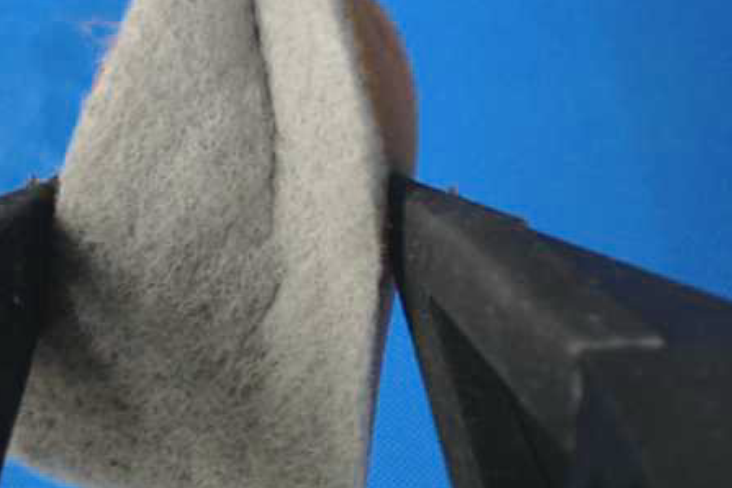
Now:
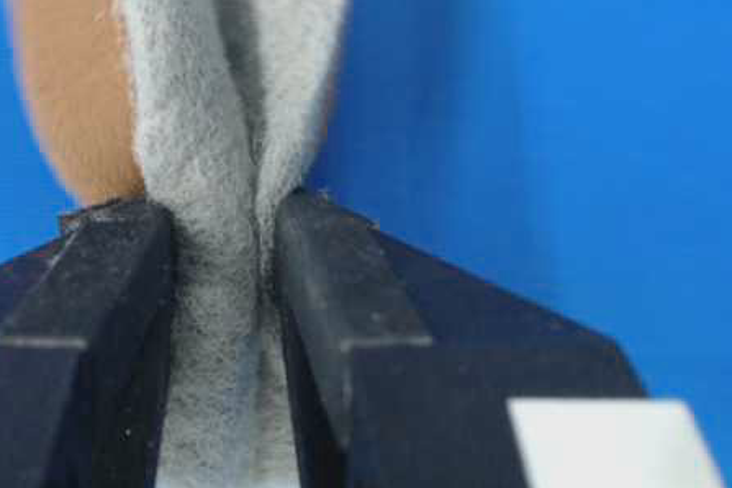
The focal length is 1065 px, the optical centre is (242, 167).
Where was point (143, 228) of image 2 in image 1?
on the gripper
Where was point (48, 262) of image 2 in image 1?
on the gripper
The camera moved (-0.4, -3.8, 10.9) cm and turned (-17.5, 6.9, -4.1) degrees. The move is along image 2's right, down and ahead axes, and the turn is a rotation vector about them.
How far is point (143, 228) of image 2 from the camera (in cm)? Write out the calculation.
Same point in image 1: it moves with the camera, so can't triangulate
Depth by eye ≈ 12.6 cm
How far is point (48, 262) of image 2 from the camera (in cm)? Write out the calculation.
Same point in image 1: it moves with the camera, so can't triangulate
Depth by eye ≈ 11.0 cm
